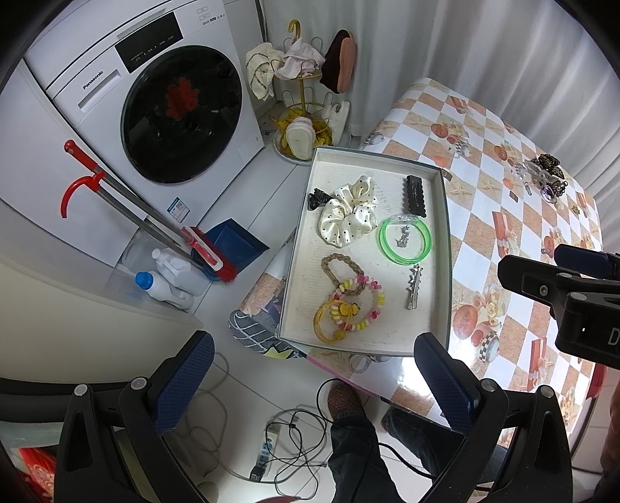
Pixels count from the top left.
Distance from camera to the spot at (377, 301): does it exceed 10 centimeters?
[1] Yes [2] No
1
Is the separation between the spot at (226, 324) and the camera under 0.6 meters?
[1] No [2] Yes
1
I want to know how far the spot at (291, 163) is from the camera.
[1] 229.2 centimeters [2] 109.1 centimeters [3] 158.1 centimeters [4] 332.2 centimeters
2
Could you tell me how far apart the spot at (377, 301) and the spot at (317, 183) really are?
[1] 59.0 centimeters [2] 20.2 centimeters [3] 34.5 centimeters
2
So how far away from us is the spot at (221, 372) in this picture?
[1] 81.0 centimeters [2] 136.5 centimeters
1
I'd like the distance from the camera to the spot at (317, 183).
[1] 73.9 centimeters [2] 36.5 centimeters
2
